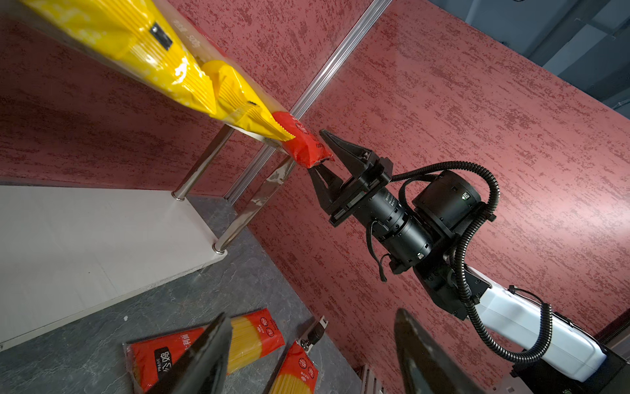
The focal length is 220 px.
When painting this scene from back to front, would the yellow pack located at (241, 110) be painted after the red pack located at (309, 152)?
Yes.

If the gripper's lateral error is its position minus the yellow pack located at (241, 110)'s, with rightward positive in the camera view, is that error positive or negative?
Positive.

